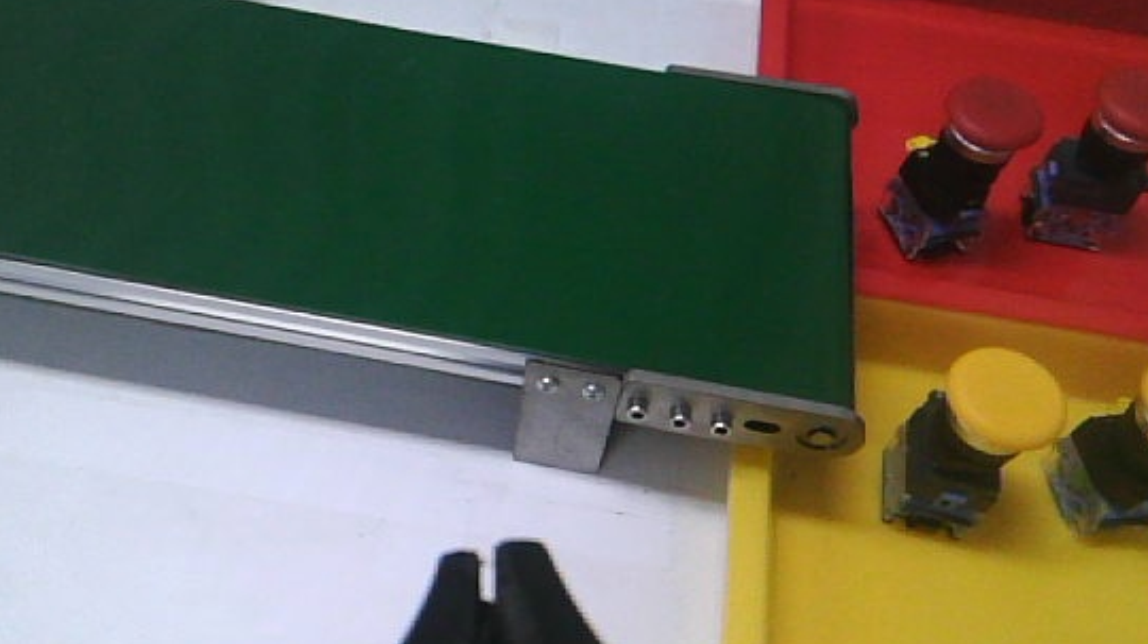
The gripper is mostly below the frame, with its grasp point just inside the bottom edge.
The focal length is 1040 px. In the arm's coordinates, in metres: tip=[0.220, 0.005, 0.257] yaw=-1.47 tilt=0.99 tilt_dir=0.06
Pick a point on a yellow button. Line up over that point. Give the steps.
Yellow button: at (1004, 394)
Where the gripper would land: below the image
Offset right in the image ≈ 0.172 m
Offset up in the image ≈ 0.143 m
Image right, in the arm's axes = (cos(yaw), sin(yaw)) = (cos(-1.47), sin(-1.47)) = (0.101, -0.995)
Image up, in the arm's axes = (-sin(yaw), cos(yaw)) = (0.995, 0.101)
Move = offset right × image right + offset up × image up = 0.172 × (0.101, -0.995) + 0.143 × (0.995, 0.101) = (0.160, -0.157) m
Target = tip + move = (0.220, 0.005) + (0.160, -0.157) = (0.380, -0.152) m
Length of the move = √(0.160² + (-0.157)²) = 0.224 m
Already lined up (within 0.02 m)? 0.224 ≥ 0.02, so no
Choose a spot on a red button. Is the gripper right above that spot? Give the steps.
Red button: at (993, 113)
Where the gripper would land: below the image
Offset right in the image ≈ 0.205 m
Offset up in the image ≈ 0.273 m
Image right, in the arm's axes = (cos(yaw), sin(yaw)) = (cos(-1.47), sin(-1.47)) = (0.101, -0.995)
Image up, in the arm's axes = (-sin(yaw), cos(yaw)) = (0.995, 0.101)
Move = offset right × image right + offset up × image up = 0.205 × (0.101, -0.995) + 0.273 × (0.995, 0.101) = (0.292, -0.176) m
Target = tip + move = (0.220, 0.005) + (0.292, -0.176) = (0.512, -0.171) m
Length of the move = √(0.292² + (-0.176)²) = 0.341 m
Lined up (within 0.02 m)? 0.341 ≥ 0.02, so no
